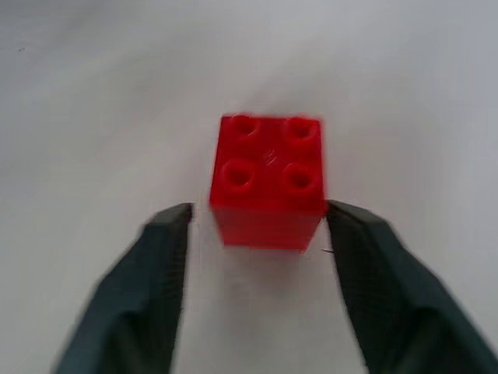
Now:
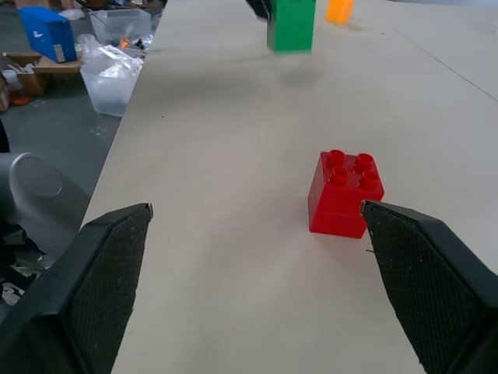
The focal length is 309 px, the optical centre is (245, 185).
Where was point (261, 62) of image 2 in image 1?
out of view
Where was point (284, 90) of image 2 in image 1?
out of view
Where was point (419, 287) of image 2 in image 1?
on the gripper
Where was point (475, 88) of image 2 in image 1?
out of view
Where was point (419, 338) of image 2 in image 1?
on the gripper
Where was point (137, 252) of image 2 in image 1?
on the gripper
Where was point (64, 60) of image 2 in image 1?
out of view
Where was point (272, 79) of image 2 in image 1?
out of view
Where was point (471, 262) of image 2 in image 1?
on the gripper
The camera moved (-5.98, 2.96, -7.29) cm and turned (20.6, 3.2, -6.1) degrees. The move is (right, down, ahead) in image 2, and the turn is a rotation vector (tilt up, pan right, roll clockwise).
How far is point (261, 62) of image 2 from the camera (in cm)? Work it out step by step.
Same point in image 1: out of view, so can't triangulate
Estimated depth ≈ 38.0 cm
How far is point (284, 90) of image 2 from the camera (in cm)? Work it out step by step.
Same point in image 1: out of view, so can't triangulate
Estimated depth ≈ 32.6 cm
